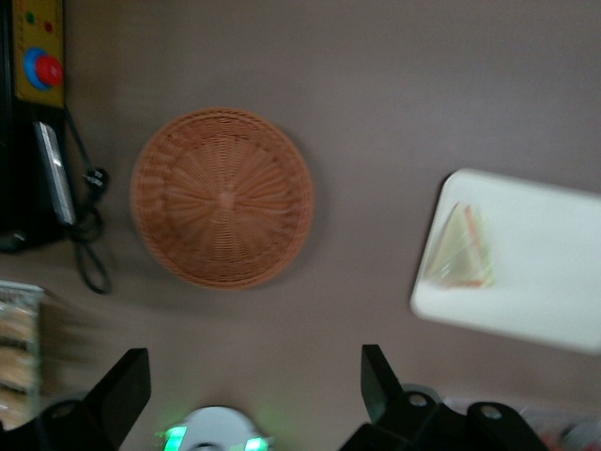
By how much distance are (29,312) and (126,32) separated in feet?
1.723

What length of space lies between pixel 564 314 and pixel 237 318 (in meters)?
0.597

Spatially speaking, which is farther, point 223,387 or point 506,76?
point 223,387

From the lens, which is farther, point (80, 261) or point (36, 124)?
point (80, 261)

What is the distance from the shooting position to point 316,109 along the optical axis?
605mm

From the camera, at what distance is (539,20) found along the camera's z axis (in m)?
0.567

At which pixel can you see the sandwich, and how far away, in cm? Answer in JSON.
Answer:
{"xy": [457, 249], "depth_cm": 63.8}

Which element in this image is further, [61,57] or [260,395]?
[260,395]

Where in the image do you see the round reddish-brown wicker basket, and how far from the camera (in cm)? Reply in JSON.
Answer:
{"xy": [223, 197], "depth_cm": 62.5}

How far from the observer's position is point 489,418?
3.76 inches

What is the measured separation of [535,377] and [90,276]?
33.63 inches

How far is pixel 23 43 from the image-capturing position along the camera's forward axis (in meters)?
0.513

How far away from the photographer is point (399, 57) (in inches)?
23.02

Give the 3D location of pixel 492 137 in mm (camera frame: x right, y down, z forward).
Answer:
(315, -154, 603)

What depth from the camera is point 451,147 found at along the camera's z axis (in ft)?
1.996

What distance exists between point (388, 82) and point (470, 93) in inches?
5.36

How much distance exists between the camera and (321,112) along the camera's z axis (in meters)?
0.605

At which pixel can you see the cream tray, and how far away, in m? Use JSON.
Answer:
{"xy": [545, 272], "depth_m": 0.641}

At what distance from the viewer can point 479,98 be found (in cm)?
59.2

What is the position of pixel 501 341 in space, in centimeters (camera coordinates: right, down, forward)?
(36.8, 20.6, 66.9)
